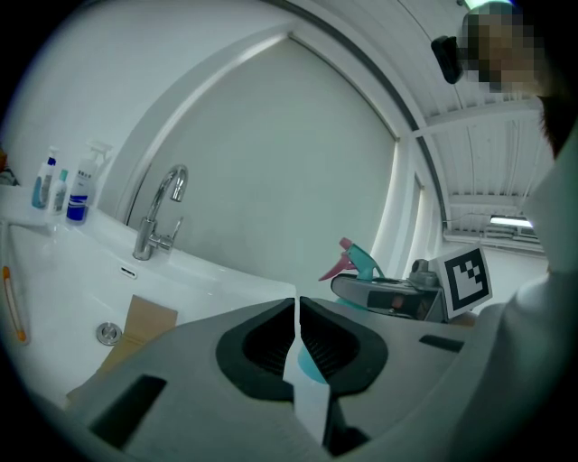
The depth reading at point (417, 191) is 1638 millimetres.
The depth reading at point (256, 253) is 650 millimetres.
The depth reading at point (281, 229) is 696 millimetres.
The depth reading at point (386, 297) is 123 millimetres.
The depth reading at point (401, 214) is 1015 millimetres.
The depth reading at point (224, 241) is 576 millimetres.
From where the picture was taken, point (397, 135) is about 1209 millimetres away.
